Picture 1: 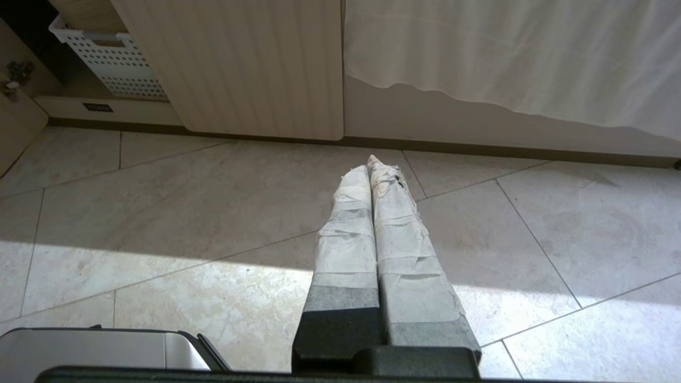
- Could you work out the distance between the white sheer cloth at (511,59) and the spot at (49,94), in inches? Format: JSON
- {"result_in": 45.2}
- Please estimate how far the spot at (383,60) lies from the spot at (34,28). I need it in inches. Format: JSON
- {"result_in": 41.0}
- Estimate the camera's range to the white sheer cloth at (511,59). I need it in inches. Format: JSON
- {"result_in": 24.9}
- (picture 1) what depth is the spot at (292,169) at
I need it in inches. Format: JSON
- {"result_in": 35.0}
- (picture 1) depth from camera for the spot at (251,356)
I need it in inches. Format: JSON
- {"result_in": 25.8}
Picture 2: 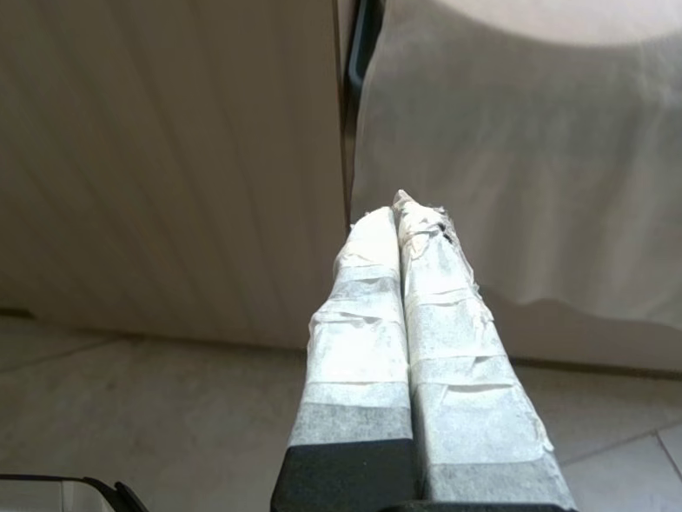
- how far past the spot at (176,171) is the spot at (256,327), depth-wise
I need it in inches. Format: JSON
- {"result_in": 9.3}
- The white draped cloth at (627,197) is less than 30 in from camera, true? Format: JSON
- {"result": true}
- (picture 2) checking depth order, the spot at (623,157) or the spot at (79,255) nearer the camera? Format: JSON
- {"result": "spot at (623,157)"}
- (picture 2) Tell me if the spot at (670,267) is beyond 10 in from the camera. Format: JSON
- {"result": true}
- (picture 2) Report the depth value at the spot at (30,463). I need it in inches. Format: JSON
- {"result_in": 27.8}
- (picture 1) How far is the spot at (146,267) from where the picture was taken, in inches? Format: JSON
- {"result_in": 29.9}
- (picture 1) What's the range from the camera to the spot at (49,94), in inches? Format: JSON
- {"result_in": 36.6}
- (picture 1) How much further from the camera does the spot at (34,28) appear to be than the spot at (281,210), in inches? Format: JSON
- {"result_in": 6.3}
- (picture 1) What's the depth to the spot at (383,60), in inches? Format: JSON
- {"result_in": 25.8}
